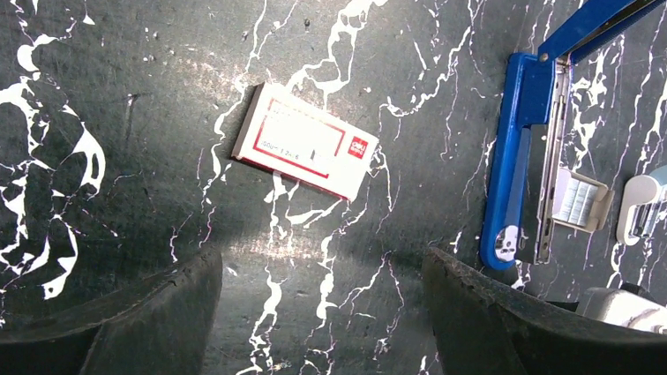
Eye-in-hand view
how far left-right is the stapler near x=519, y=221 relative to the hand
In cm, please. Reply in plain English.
The lateral offset of the stapler near x=519, y=221 from the gripper fingertips is 14.0 centimetres to the right.
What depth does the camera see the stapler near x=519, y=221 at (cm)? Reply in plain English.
From the look of it, the stapler near x=519, y=221 is 27.2 centimetres from the camera.
